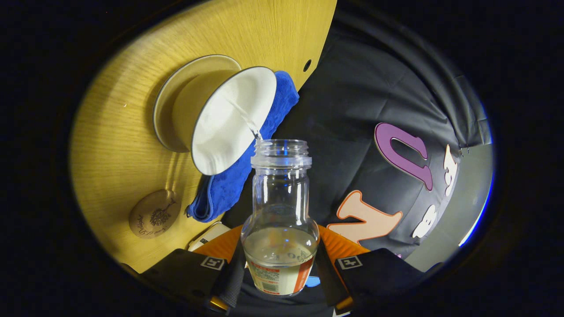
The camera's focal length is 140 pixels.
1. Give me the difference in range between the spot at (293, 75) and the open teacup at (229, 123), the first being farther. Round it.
0.22 m.
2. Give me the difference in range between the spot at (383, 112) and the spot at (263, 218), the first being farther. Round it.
0.31 m.
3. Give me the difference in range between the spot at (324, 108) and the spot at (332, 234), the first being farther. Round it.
0.35 m.
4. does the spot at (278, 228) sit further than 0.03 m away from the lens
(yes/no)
Yes.
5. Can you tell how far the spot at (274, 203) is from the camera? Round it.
0.08 m.
